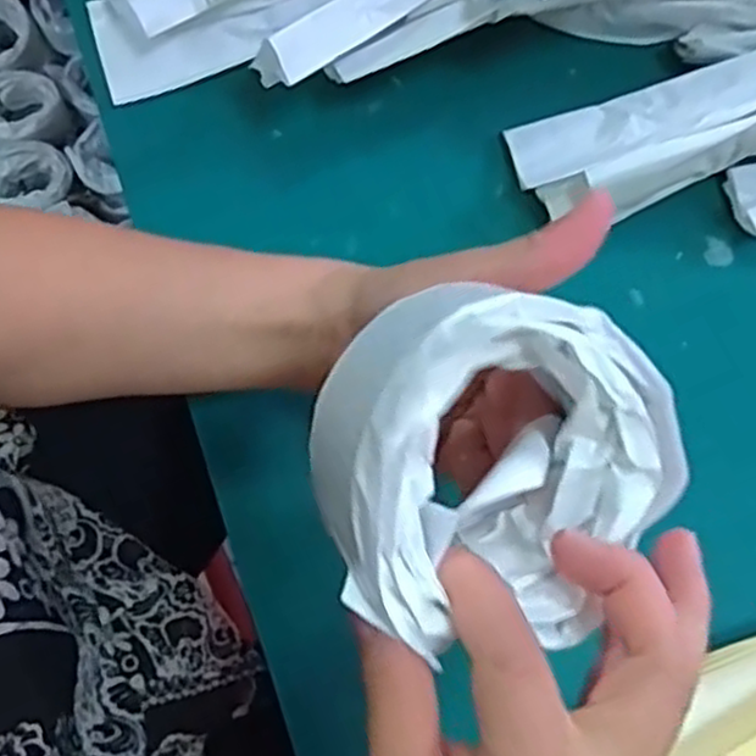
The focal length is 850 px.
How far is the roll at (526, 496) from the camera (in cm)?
25.0
